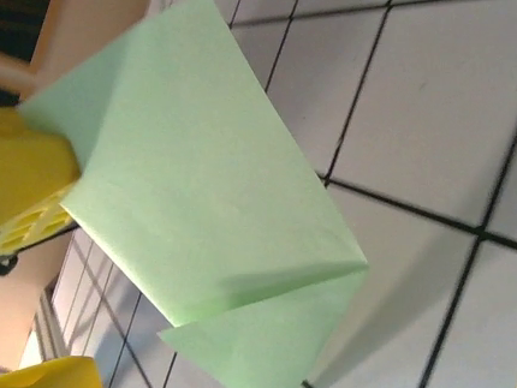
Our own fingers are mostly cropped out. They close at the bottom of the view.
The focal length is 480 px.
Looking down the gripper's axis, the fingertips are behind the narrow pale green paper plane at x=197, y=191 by 7.1 cm.
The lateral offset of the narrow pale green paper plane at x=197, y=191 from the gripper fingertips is 3.4 cm to the left.
